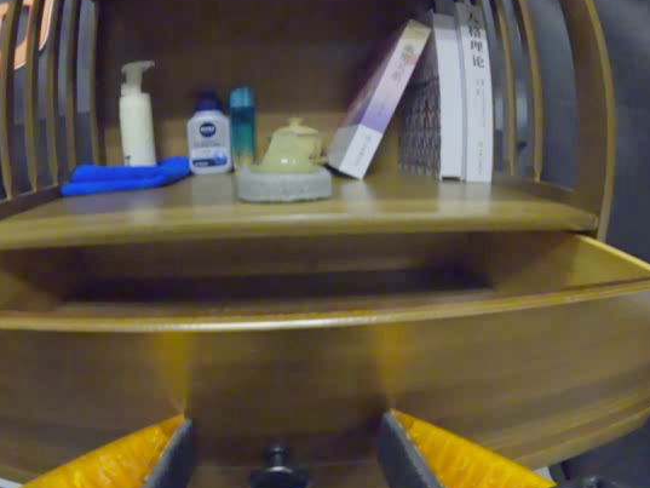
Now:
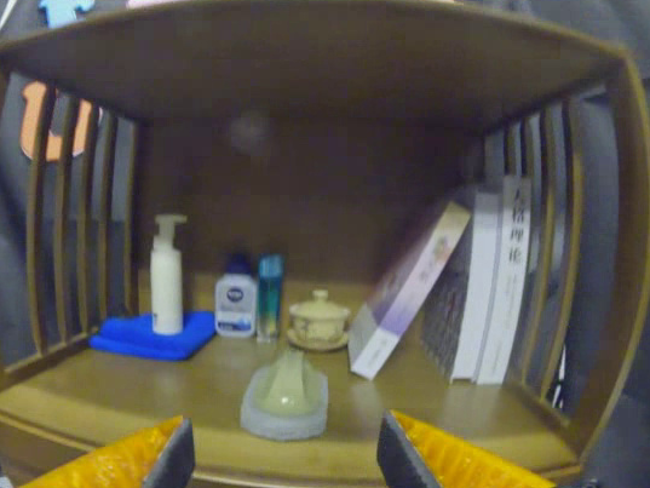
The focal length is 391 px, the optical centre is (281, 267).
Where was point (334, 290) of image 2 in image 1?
[307, 117]
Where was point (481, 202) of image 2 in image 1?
[438, 21]
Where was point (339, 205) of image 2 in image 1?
[300, 47]
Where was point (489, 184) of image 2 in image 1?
[443, 11]
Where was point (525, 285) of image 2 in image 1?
[493, 93]
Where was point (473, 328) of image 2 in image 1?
[452, 130]
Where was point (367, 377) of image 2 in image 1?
[356, 176]
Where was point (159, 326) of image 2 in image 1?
[132, 162]
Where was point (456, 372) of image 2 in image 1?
[444, 172]
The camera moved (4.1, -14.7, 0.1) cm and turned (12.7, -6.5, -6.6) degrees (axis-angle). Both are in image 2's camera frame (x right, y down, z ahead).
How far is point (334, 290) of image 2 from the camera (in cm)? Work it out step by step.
Match in image 1: (307, 117)
Lens distortion: too large to triangulate
Estimated depth ≈ 56.8 cm
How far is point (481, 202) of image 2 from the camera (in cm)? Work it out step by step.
Match in image 1: (438, 21)
Lens distortion: too large to triangulate
Estimated depth ≈ 37.0 cm
